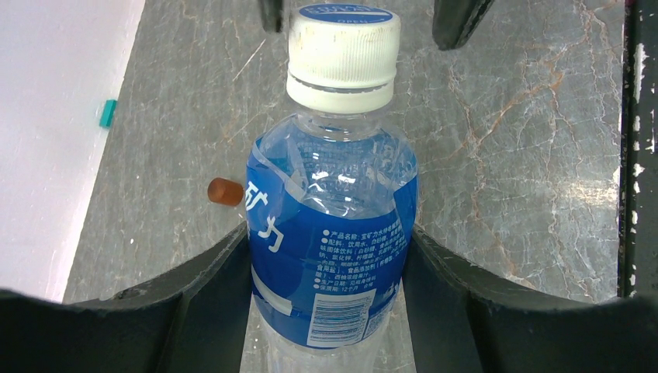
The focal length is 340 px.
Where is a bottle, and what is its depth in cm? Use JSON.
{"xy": [332, 190], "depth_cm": 9.6}
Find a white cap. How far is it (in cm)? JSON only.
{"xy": [344, 39], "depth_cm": 7.8}
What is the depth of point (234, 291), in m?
0.106
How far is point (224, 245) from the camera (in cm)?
11.2
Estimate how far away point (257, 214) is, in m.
0.113
